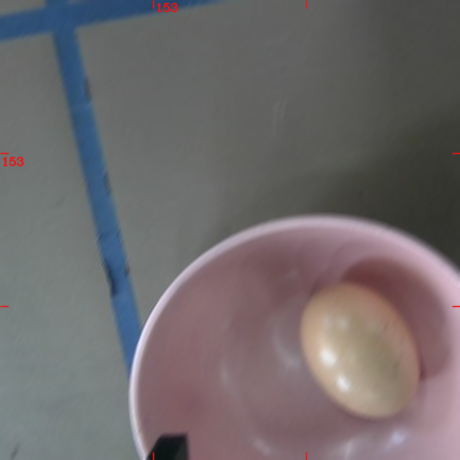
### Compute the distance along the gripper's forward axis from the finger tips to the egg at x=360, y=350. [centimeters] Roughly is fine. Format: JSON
{"answer_cm": 5}

